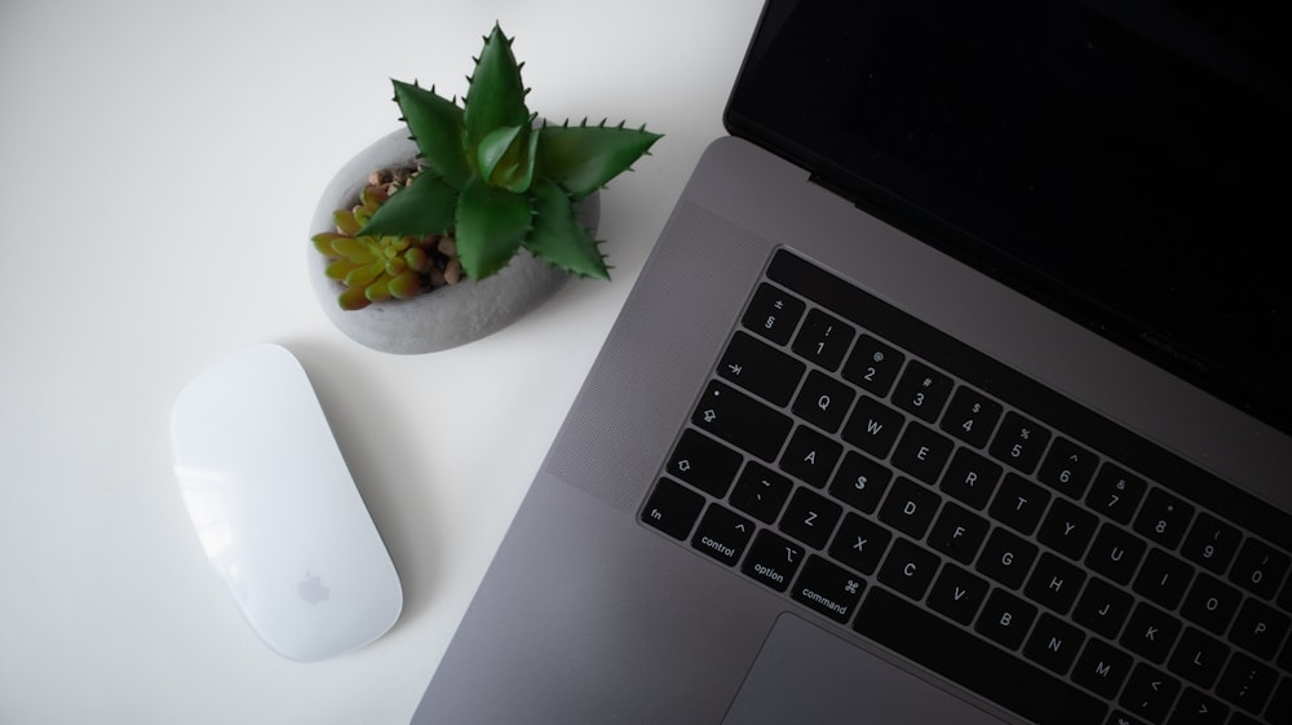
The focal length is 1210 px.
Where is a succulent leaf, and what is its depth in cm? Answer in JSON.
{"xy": [494, 92], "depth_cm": 35.7}
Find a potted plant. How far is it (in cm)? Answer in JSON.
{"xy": [464, 213], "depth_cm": 35.7}
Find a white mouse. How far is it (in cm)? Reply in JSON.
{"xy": [282, 507], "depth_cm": 41.8}
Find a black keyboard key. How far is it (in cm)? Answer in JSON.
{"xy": [742, 420], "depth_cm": 40.8}
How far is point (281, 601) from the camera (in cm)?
42.0
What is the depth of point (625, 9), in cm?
45.3
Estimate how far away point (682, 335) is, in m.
0.409
